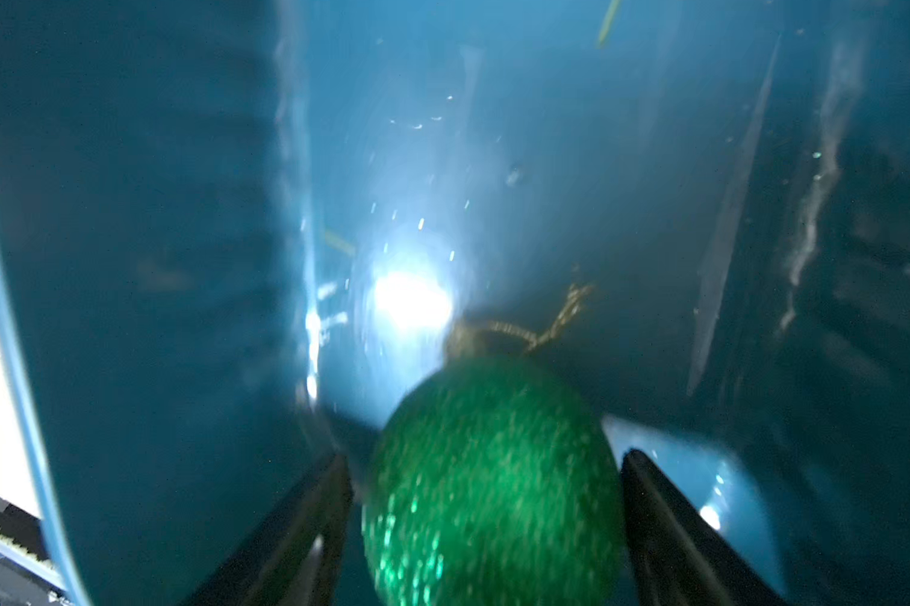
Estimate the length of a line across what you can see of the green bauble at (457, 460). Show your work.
Physical span ≈ 5.1 cm
Opposite edges: (370, 469), (610, 446)
Apparent span = √((610 − 370)² + (469 − 446)²) = 241 px
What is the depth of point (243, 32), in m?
0.100
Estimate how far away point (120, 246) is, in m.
0.087
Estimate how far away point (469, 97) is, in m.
0.105
